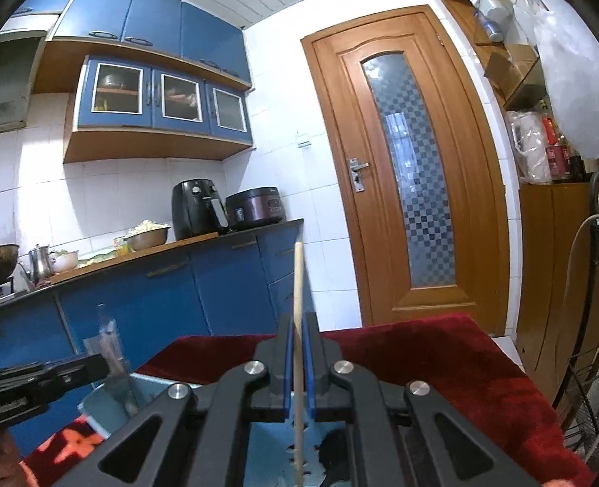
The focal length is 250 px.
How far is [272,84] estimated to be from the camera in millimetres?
1352

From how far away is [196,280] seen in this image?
78.8 centimetres

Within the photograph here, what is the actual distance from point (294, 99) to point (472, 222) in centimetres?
119.5

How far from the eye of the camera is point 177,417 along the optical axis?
0.161 ft

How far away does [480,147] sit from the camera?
89.7 centimetres

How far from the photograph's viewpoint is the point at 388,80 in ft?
3.446

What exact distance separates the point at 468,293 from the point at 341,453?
127.9 cm

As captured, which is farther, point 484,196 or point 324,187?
point 324,187

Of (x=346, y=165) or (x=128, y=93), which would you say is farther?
(x=346, y=165)

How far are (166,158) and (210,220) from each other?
22.12 inches

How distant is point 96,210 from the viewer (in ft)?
2.824

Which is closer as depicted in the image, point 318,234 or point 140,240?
point 140,240

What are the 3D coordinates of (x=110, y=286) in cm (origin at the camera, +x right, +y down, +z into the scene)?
(-50.8, 10.9, 51.7)

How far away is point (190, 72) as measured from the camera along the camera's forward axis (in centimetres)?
102.1

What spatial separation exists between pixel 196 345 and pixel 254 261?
659 millimetres

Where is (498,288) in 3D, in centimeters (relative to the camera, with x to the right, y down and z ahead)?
(102.5, 21.1, 94.9)

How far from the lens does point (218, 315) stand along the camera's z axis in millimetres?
852
